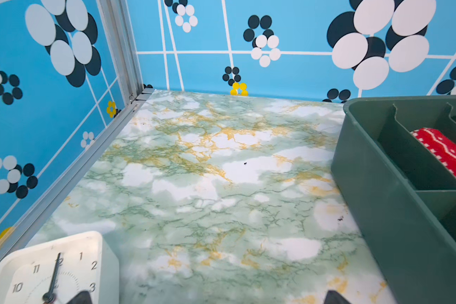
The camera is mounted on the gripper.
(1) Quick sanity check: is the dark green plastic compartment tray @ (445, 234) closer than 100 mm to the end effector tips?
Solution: No
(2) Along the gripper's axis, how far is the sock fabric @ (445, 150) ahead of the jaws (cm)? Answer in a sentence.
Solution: Counting only the direction the gripper points, the sock fabric @ (445, 150) is ahead of the jaw tips by 15.5 cm.
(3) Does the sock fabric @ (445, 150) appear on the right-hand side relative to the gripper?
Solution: Yes
